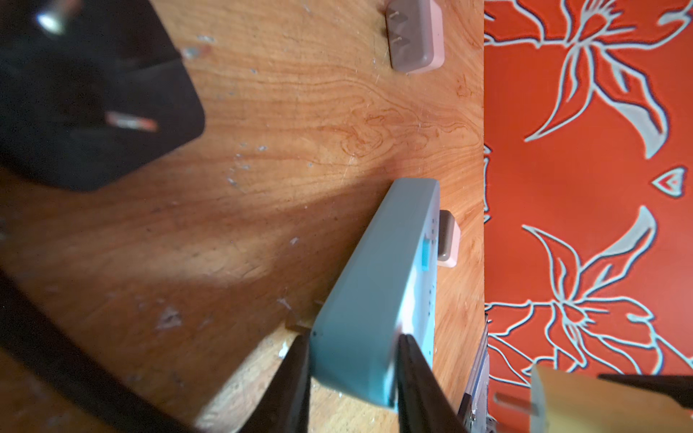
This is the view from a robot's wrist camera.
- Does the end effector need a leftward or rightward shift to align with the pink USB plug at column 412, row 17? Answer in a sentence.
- The lateral correction needed for the pink USB plug at column 412, row 17 is to the right.
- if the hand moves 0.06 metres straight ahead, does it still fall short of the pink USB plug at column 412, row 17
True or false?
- true
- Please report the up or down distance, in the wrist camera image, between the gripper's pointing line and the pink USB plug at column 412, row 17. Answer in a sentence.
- In the wrist camera image, the vertical offset of the pink USB plug at column 412, row 17 from the gripper's pointing line is 0.119 metres up.
